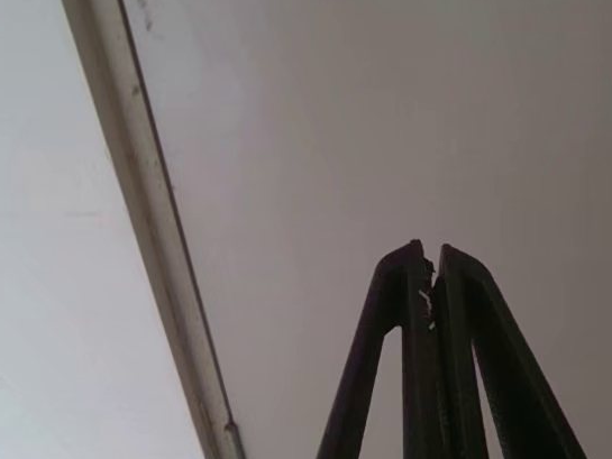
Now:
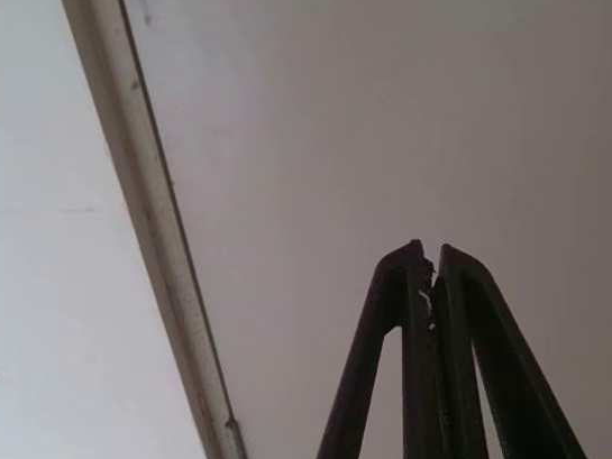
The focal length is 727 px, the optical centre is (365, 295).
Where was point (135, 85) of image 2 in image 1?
[136, 91]
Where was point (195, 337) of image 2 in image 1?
[195, 340]
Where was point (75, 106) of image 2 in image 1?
[76, 110]
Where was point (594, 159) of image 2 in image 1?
[590, 163]
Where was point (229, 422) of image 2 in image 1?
[228, 425]
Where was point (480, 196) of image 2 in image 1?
[477, 199]
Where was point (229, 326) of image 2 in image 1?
[228, 328]
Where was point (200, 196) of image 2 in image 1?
[200, 200]
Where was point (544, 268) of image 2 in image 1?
[540, 271]
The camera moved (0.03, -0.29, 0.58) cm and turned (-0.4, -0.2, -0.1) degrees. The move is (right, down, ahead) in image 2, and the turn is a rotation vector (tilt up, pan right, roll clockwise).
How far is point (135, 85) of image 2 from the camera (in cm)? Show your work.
Match in image 1: (136, 91)
Lens distortion: small
Without the rotation = (136, 91) rotated by (0.4, 0.2, 0.1) degrees = (139, 85)
Parallax in x = 139 - 135 = 4 px, too small to triangulate
Depth: about 59.9 cm
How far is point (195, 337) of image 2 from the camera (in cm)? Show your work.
Match in image 1: (195, 340)
Lens distortion: small
Without the rotation = (195, 340) rotated by (0.4, 0.2, 0.1) degrees = (198, 335)
Parallax in x = 198 - 195 = 3 px, too small to triangulate
Depth: about 78.5 cm
